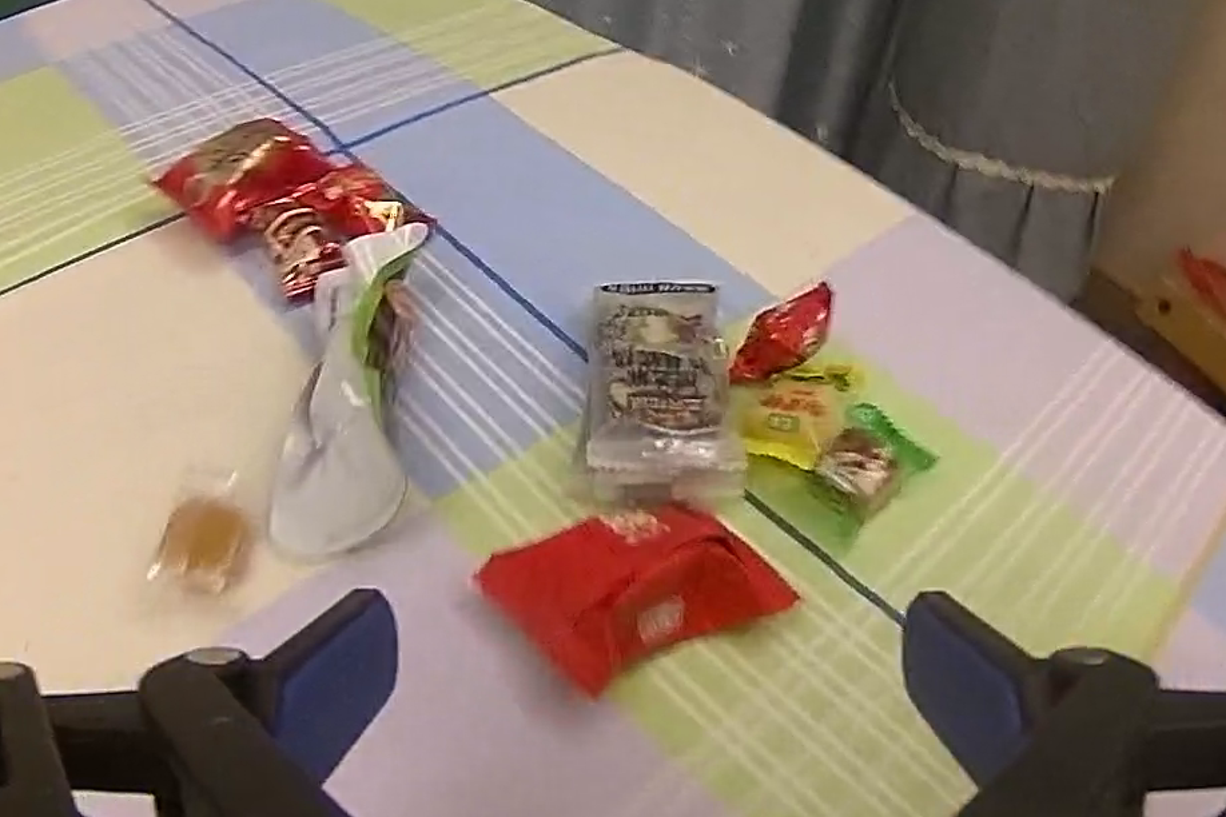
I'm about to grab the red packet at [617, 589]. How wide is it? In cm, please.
3.5 centimetres.
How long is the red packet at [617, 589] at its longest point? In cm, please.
5.7 centimetres.
